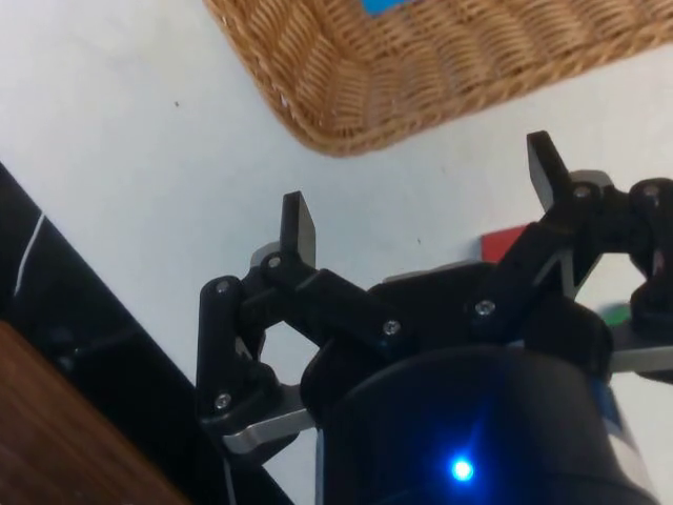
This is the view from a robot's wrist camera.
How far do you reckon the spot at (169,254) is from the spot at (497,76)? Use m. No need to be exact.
0.32 metres
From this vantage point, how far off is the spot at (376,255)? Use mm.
510 millimetres
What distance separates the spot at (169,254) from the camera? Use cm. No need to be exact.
54 centimetres
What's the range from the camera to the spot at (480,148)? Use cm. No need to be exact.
43 centimetres
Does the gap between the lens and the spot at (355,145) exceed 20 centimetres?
yes
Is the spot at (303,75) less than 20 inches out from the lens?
yes
